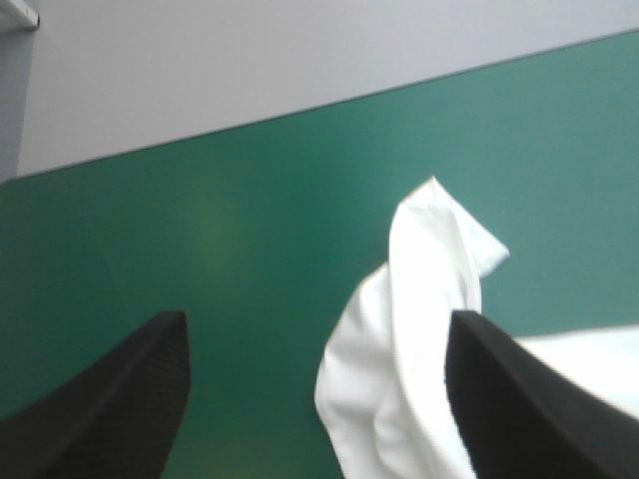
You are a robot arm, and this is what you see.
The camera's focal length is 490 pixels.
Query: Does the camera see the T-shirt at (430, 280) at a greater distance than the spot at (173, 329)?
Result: Yes.
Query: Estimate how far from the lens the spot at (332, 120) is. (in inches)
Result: It's about 16.4 in away.
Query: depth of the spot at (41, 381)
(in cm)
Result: 39.5 cm, roughly.
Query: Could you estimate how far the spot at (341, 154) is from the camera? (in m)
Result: Estimated at 0.403 m.
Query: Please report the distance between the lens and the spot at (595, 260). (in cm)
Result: I'd estimate 33.0 cm.
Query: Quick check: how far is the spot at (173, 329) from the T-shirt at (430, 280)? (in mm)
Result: 255 mm
